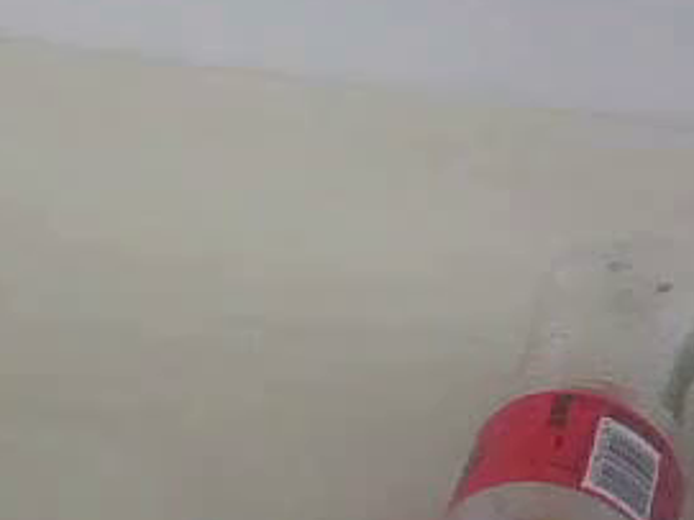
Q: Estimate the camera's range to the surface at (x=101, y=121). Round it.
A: 0.61 meters from the camera.
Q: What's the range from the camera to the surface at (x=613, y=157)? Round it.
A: Its depth is about 0.66 meters.
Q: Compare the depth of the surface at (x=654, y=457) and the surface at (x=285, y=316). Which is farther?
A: The surface at (x=285, y=316) is more distant.
